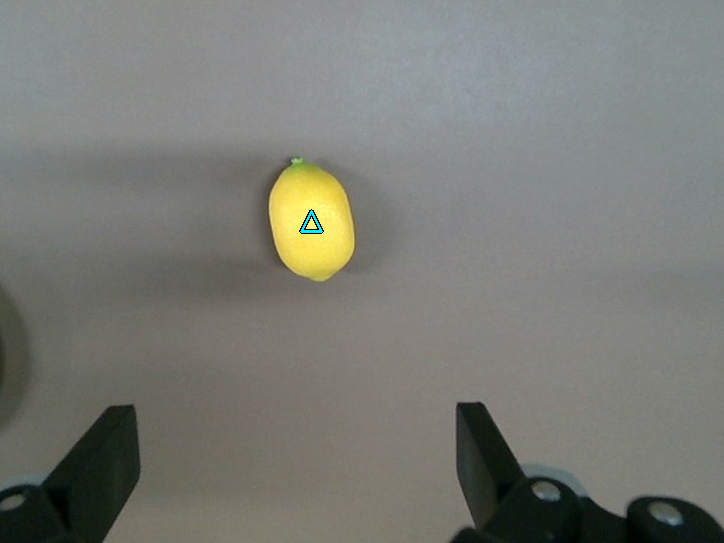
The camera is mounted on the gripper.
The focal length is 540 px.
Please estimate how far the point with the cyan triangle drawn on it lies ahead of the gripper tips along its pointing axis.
223 millimetres

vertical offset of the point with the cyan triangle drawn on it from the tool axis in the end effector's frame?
28 millimetres up

